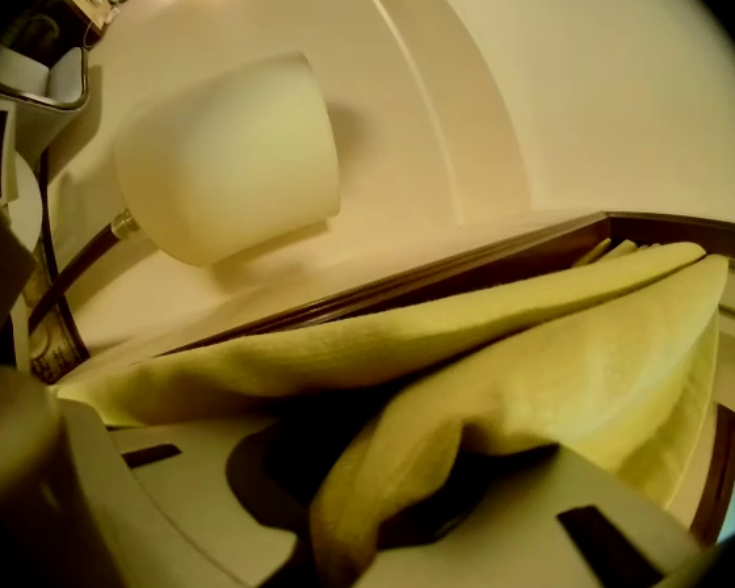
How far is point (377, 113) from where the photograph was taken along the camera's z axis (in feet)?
2.025

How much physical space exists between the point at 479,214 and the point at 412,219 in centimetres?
37.6

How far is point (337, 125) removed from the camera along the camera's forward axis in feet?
1.950

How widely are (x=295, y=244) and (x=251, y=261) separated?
0.555 feet

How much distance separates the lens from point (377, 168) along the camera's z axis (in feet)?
2.200

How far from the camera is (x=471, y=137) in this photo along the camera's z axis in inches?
29.20

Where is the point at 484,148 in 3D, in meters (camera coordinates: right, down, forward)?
(0.593, -0.728, 0.773)

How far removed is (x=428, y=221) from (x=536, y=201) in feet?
2.643

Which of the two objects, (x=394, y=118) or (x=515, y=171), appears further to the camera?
(x=515, y=171)

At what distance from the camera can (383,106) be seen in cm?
61.6

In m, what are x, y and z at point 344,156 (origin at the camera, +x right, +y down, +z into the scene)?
(-0.083, -0.500, 0.630)

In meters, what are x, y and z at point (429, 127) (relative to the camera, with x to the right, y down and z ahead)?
(0.272, -0.719, 0.683)

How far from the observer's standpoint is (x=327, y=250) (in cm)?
68.6

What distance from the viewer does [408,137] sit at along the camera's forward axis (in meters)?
0.672

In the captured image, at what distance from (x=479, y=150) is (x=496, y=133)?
0.696ft

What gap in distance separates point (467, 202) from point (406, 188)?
32.1 cm

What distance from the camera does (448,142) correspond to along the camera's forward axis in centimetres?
71.9

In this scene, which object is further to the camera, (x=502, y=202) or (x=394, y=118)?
(x=502, y=202)

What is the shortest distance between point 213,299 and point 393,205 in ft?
2.500

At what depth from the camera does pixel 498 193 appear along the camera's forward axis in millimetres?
840
